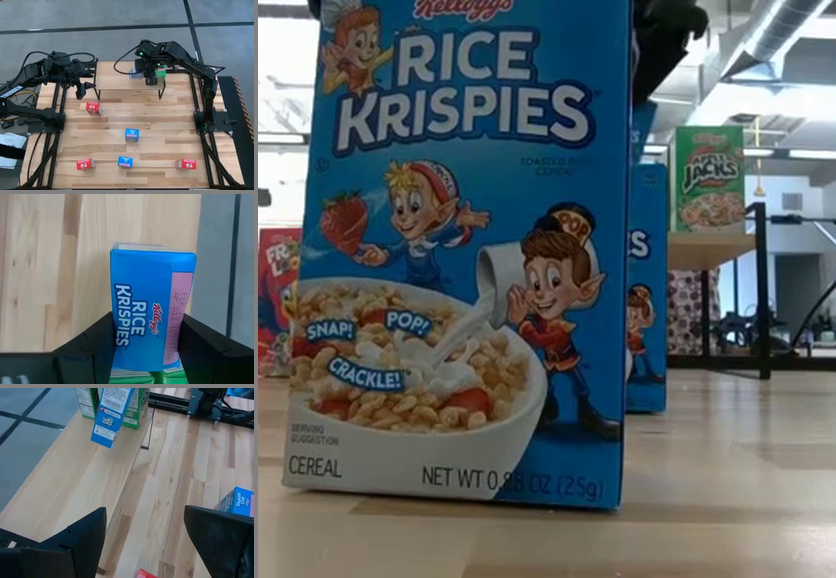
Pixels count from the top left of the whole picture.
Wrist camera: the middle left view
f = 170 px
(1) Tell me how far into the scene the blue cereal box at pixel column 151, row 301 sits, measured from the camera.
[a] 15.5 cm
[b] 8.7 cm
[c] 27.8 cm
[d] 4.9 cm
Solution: [b] 8.7 cm
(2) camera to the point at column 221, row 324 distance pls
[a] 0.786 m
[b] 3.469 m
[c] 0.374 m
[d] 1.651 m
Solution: [d] 1.651 m
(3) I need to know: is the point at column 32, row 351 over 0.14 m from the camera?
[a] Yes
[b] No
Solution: [a] Yes
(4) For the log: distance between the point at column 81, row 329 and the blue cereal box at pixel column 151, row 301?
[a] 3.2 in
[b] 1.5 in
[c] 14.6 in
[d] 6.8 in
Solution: [d] 6.8 in
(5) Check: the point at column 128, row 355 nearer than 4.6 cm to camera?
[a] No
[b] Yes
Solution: [a] No
